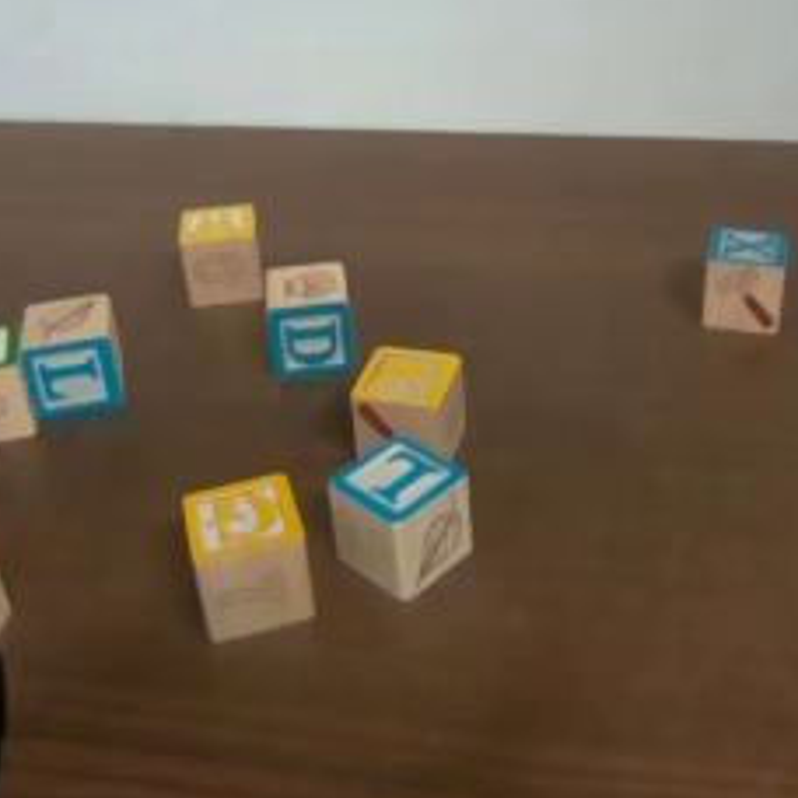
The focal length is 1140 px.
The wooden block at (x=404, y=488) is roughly 4.6 cm across.
